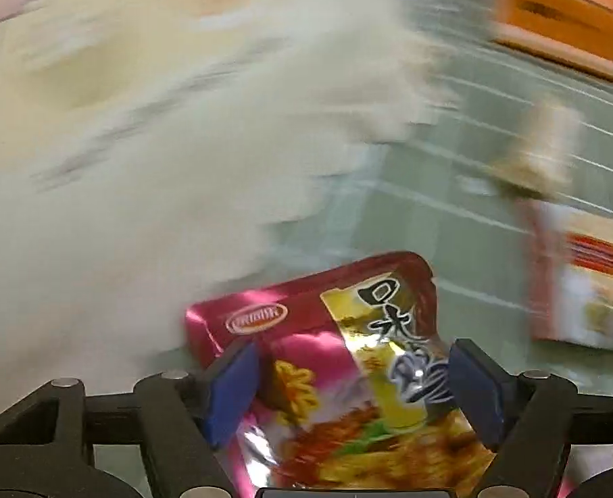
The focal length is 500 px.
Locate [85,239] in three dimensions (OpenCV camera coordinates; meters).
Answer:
(-0.075, -0.003, 0.160)

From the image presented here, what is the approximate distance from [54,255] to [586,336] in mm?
203

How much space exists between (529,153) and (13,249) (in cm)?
25.3

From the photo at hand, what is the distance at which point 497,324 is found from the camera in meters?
0.198

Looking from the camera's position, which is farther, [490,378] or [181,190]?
[181,190]

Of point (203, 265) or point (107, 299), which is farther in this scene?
point (203, 265)

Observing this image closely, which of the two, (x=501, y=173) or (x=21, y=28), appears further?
(x=501, y=173)

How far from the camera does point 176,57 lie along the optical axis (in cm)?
17.8

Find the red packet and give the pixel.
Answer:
[353,380]

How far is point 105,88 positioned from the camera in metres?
0.158

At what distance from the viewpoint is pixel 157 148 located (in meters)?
0.176

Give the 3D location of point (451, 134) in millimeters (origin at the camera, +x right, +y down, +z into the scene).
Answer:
(85, -68, 287)

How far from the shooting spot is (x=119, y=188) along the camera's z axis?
0.167m

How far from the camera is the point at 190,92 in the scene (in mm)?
183

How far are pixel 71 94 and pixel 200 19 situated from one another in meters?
0.063

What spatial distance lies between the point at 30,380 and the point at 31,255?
0.043m

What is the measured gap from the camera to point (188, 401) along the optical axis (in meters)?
0.095

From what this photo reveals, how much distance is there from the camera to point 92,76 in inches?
6.08
